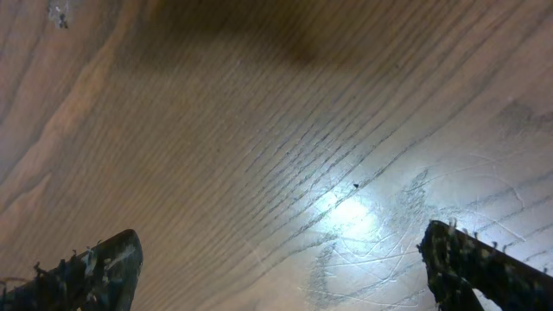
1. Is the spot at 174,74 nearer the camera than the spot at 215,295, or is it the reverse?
spot at 174,74
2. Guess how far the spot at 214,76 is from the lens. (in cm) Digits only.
16.8
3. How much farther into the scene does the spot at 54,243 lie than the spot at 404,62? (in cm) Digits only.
7.6
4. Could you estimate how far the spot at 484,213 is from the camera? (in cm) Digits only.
17.1
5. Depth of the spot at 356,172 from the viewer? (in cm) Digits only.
17.4
